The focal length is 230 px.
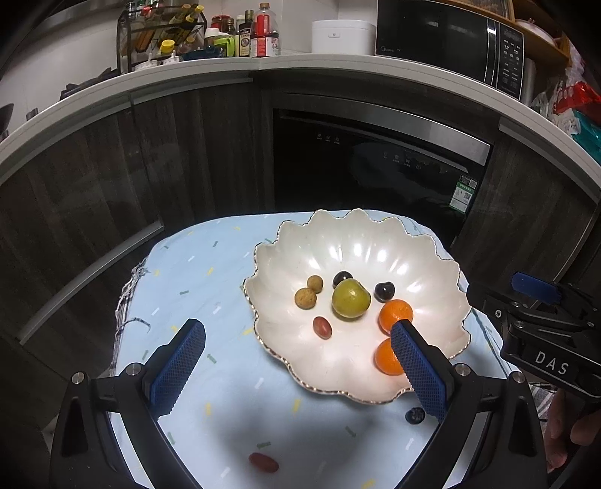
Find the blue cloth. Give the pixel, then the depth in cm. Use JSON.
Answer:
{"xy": [195, 263], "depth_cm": 35.5}

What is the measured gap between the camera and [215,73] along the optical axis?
16.62 inches

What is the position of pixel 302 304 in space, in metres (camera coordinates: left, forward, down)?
(-0.007, 0.289, 0.062)

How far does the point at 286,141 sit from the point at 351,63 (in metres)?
0.325

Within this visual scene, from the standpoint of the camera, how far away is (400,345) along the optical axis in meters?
0.095

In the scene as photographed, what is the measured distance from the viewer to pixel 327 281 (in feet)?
1.092

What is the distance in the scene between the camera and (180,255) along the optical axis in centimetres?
36.6

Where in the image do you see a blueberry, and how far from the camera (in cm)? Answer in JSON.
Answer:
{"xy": [415, 416], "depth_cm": 18.2}

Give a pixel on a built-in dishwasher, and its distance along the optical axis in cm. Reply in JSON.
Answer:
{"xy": [375, 165], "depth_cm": 50.9}

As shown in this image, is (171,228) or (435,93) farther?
(171,228)

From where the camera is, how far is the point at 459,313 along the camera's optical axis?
0.230 m

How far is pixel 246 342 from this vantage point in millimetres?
263

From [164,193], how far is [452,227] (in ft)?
2.357

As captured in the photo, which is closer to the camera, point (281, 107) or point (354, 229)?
point (354, 229)

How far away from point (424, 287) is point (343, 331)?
141 millimetres

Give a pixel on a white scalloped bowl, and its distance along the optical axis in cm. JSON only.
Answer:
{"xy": [431, 259], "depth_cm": 30.2}

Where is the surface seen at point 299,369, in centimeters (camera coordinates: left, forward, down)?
(-0.2, 20.1, 10.8)

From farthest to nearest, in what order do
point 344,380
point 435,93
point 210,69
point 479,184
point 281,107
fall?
point 281,107 → point 210,69 → point 479,184 → point 435,93 → point 344,380

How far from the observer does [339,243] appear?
35.8 cm

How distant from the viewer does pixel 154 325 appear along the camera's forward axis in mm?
265

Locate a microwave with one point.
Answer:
[450,38]

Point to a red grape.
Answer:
[263, 462]

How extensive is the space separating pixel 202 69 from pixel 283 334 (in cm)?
58.3
